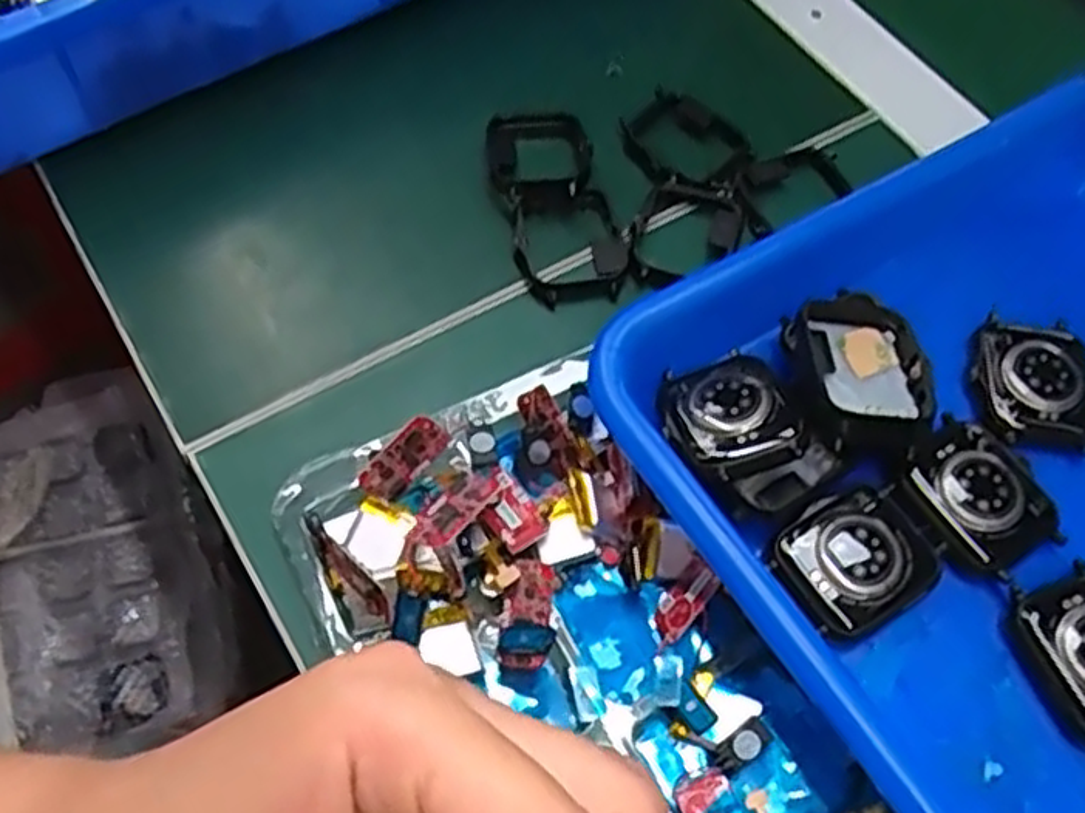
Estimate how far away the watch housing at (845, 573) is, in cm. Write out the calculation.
Edge pixels: (797, 603), (908, 518)
Actual size: about 3.9 cm
Apparent size = sqrt((908 - 797)^2 + (603 - 518)^2) = 140 px
Focal length: about 960 px
Distance from the camera = focal length * actual size / apparent size = 960 * 3.9 / 140 = 26.7 cm
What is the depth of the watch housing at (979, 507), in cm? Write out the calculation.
Edge pixels: (923, 440), (1026, 556)
Actual size: about 4.5 cm
Apparent size = sqrt((1026 - 923)^2 + (556 - 440)^2) = 155 px
Distance from the camera = focal length * actual size / apparent size = 960 * 4.5 / 155 = 27.9 cm
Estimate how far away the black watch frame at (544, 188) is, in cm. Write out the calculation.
Edge pixels: (485, 160), (592, 160)
Actual size: about 4.0 cm
Apparent size = 592 - 485 = 107 px
Distance from the camera = focal length * actual size / apparent size = 960 * 4.0 / 107 = 35.9 cm
